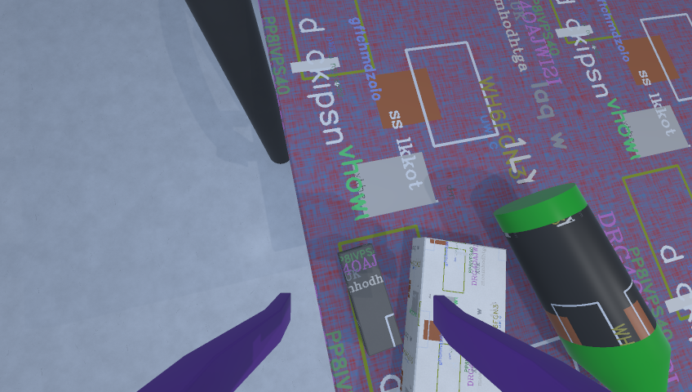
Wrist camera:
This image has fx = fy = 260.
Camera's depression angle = 78 deg
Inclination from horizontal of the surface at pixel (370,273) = 0 deg
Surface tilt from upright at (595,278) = 68 deg
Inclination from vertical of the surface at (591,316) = 43 deg
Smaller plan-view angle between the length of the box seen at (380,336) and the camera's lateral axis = 73 deg
